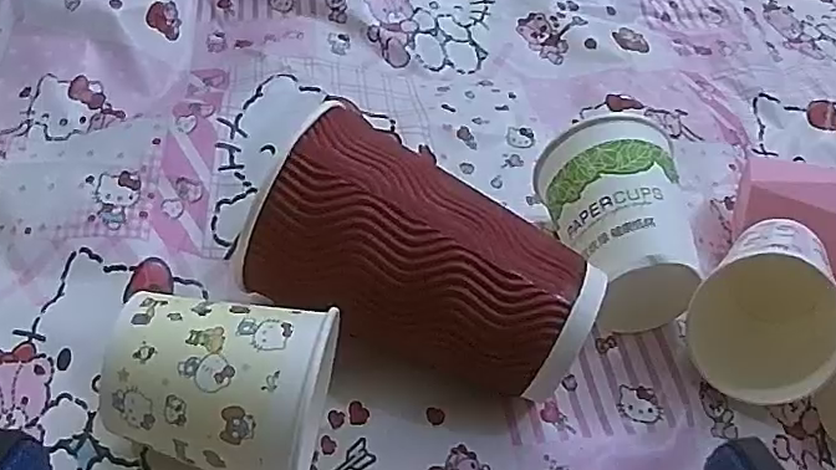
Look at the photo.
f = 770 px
<question>Could you tell me the width of the red ribbed cup near x=442, y=279? Answer in a sentence.</question>
<answer>The estimated width of the red ribbed cup near x=442, y=279 is 0.070 m.</answer>
<question>What's the camera depth reading for the red ribbed cup near x=442, y=279? Answer in a sentence.</question>
<answer>The red ribbed cup near x=442, y=279 has a depth from the camera of 0.272 m.</answer>
<question>I want to know how far the red ribbed cup near x=442, y=279 is from the white paper cup near x=766, y=317. Answer in a sentence.</question>
<answer>As the crow flies, the red ribbed cup near x=442, y=279 to the white paper cup near x=766, y=317 is 0.137 m.</answer>
<question>How big is the red ribbed cup near x=442, y=279 along its longest side? Answer in a sentence.</question>
<answer>End to end, the red ribbed cup near x=442, y=279 spans about 0.124 m.</answer>
